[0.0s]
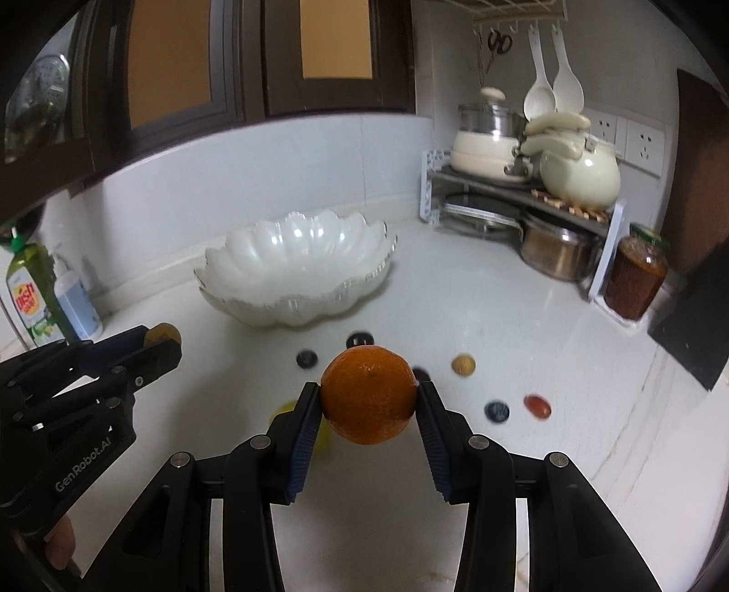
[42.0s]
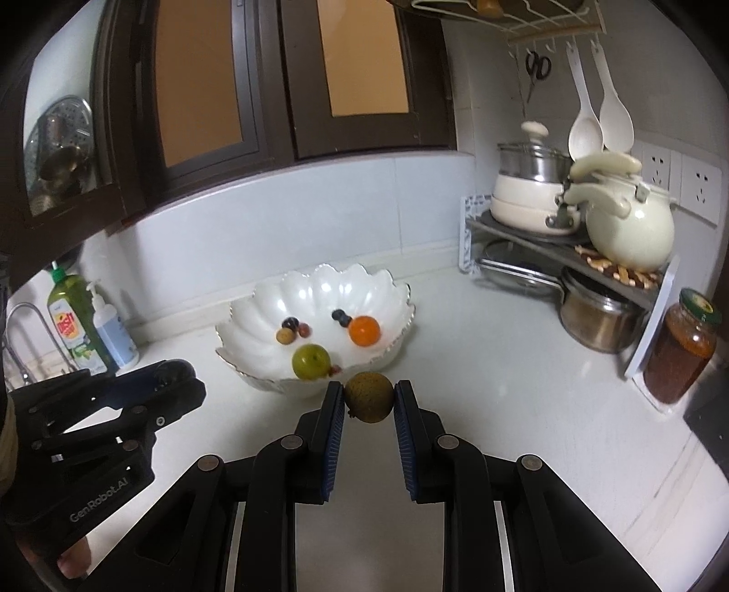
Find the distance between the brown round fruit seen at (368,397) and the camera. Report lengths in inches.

4 inches.

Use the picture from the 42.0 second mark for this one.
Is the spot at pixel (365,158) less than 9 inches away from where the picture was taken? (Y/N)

N.

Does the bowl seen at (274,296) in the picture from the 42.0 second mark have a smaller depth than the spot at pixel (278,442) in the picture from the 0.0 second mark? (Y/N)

N.

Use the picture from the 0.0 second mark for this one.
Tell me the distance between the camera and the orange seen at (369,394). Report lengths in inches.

4 inches.

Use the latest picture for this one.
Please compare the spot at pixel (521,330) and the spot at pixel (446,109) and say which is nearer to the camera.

The spot at pixel (521,330).

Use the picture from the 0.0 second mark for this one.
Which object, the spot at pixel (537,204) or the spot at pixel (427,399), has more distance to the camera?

The spot at pixel (537,204).

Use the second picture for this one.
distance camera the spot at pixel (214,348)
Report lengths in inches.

17 inches.

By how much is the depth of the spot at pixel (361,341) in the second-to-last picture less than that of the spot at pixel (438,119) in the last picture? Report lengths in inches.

8 inches.

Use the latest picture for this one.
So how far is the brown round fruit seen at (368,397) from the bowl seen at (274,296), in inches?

16 inches.

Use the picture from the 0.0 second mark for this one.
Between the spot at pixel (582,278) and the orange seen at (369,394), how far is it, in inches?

19 inches.

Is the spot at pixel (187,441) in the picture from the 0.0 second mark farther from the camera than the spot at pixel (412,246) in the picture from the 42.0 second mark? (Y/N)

N.

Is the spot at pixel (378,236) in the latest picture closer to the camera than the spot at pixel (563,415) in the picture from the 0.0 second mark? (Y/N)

N.

